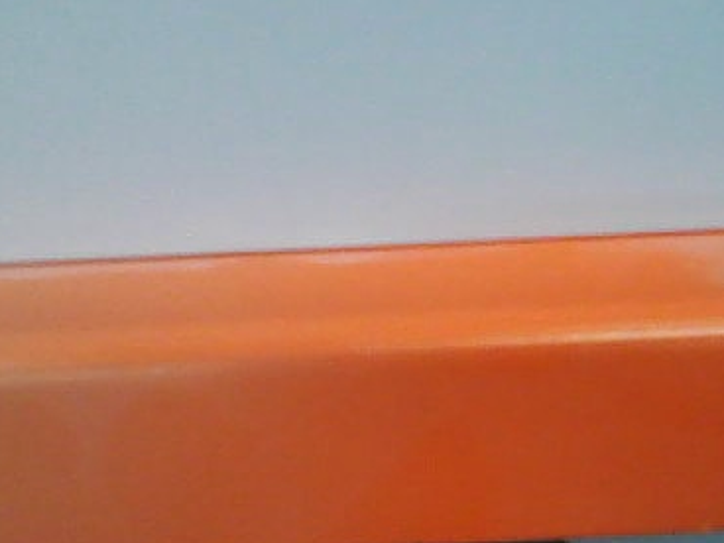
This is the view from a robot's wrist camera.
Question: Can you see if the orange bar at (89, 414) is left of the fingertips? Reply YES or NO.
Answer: YES

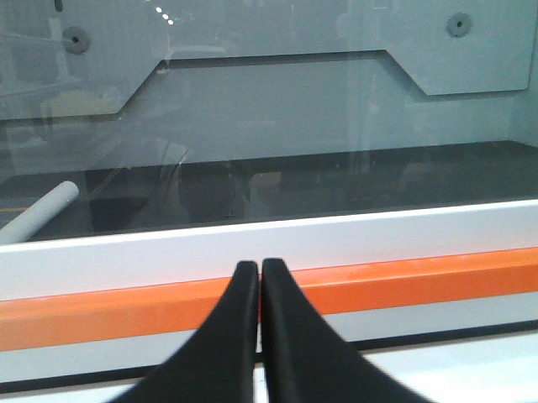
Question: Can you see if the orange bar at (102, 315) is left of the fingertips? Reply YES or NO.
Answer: YES

